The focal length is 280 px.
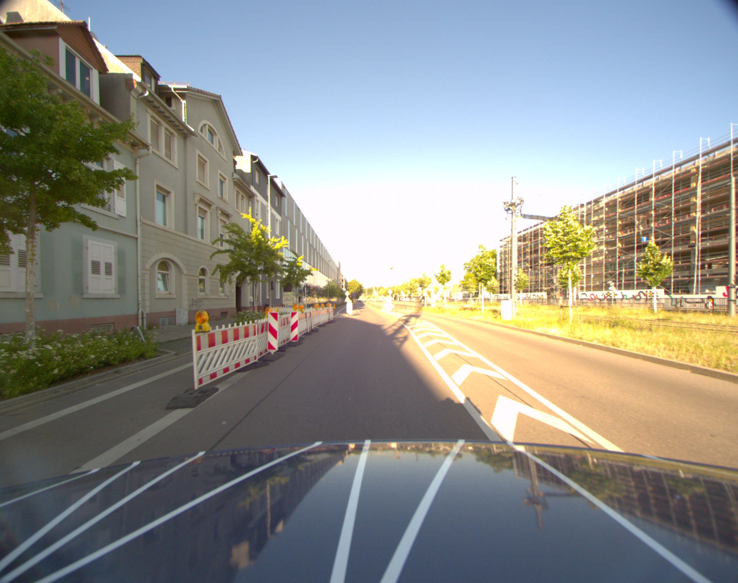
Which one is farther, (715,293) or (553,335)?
(715,293)

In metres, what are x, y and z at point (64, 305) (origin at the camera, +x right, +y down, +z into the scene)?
(-10.35, 0.48, 9.37)

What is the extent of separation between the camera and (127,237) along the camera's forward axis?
11928 mm

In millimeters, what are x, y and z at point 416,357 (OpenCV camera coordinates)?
(1352, 1883, 7735)

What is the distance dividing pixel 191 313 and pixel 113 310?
5.13 metres

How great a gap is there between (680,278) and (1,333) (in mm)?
63641

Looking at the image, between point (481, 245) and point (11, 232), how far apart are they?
25.2m

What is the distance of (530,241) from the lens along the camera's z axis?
249 feet

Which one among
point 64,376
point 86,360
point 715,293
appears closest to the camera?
point 64,376

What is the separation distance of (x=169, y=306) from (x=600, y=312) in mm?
37091

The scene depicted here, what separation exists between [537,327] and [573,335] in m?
3.10

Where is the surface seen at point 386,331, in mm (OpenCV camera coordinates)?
(913, 2063, 13960)

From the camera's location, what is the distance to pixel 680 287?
39398 millimetres

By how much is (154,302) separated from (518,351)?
16174mm

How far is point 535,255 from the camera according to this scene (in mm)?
73351

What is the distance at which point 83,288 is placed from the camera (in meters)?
10.0

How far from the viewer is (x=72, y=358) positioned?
5475 millimetres

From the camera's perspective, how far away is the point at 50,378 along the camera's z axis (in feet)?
15.7

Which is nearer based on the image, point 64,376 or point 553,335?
point 64,376

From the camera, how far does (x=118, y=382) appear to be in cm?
585

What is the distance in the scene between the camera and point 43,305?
8728 millimetres

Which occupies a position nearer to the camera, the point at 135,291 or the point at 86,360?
the point at 86,360

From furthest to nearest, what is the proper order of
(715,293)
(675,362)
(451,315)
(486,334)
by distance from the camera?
(715,293) > (451,315) > (486,334) > (675,362)
